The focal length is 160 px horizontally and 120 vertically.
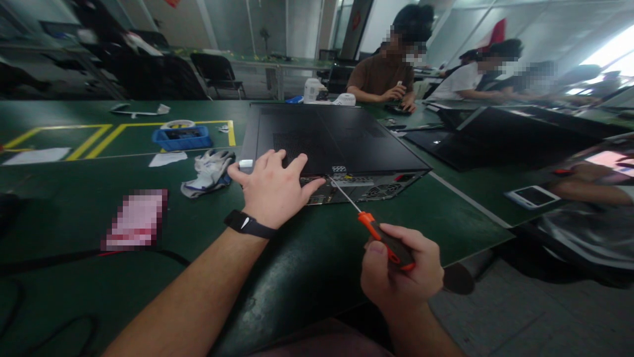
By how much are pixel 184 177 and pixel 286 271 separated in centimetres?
39.0

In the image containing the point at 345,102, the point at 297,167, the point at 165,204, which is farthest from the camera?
the point at 345,102

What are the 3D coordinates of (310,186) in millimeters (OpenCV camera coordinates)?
(1, 18, 260)

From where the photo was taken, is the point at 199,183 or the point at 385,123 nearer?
the point at 199,183

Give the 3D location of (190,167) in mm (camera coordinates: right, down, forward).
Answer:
(-349, -45, 458)

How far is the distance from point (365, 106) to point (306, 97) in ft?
1.37

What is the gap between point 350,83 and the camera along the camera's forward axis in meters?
1.15

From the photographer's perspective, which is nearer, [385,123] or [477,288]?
[385,123]

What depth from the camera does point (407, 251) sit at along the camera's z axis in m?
0.16

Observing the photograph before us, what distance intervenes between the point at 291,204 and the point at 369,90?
4.469ft

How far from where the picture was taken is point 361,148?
0.83 metres

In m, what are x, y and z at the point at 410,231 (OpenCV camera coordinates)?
(0.104, 0.073, 0.162)

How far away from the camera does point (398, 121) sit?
0.87 metres

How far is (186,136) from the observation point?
549 millimetres

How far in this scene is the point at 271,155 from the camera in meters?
0.25

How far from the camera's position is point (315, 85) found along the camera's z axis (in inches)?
33.86

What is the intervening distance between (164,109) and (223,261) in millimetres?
933

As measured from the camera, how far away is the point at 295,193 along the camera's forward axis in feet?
0.71

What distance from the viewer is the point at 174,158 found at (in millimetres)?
486

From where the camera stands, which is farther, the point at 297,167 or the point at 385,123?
the point at 385,123

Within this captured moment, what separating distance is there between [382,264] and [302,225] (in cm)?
22.2

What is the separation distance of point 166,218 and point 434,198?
695 millimetres

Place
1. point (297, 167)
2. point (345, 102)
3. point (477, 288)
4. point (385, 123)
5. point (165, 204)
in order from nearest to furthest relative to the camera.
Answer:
1. point (297, 167)
2. point (165, 204)
3. point (345, 102)
4. point (385, 123)
5. point (477, 288)
